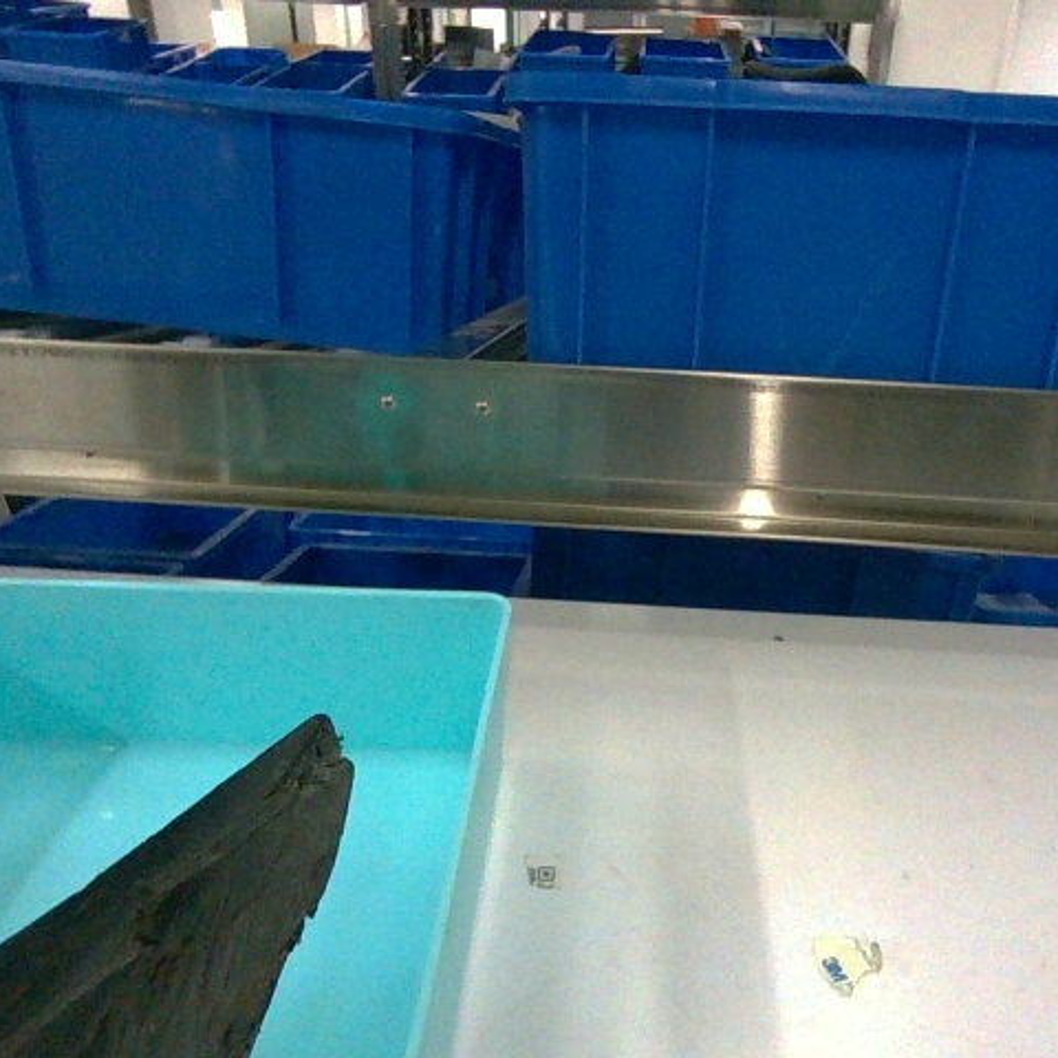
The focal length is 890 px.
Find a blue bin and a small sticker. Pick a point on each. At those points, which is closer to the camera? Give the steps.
Blue bin: pixel (948, 254), depth ≈ 48.4 cm
Small sticker: pixel (849, 959), depth ≈ 37.6 cm
Comparison: 37.6 < 48.4
Closer to the camera: small sticker
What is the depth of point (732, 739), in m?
0.496
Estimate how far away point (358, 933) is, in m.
0.382
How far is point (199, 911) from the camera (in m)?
0.072
